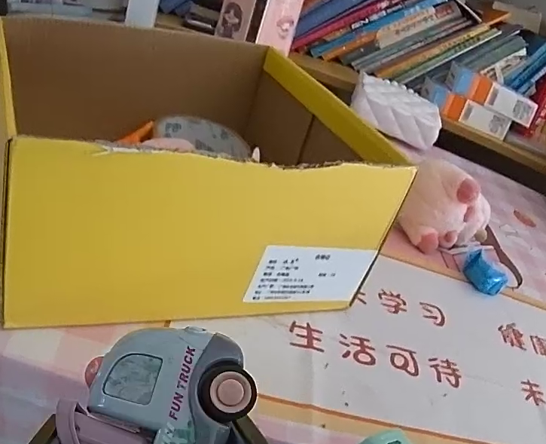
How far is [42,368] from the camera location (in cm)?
26.3

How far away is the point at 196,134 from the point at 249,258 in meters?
0.201

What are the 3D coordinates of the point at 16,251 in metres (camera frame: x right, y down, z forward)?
(-0.122, 0.013, 0.248)

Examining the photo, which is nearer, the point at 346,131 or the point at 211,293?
the point at 211,293

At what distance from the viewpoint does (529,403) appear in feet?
1.241

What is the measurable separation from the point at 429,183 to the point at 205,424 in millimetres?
414

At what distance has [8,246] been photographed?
24.5cm

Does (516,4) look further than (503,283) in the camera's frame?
Yes

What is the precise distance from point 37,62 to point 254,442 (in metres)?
0.375

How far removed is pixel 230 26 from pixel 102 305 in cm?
37.3

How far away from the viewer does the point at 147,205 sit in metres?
0.266

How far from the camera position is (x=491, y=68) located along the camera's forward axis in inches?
32.92

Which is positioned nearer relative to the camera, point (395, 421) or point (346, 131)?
point (395, 421)

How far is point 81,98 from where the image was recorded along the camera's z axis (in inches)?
16.93

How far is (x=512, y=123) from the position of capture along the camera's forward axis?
867 millimetres

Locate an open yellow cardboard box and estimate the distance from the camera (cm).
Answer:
(189, 230), 28.7 cm

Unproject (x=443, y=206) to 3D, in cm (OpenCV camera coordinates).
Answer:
(15.3, -1.6, 49.0)

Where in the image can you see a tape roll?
(200,132)

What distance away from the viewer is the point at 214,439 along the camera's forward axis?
4.67 inches

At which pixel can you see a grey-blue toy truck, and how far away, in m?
(163, 426), 0.116 m
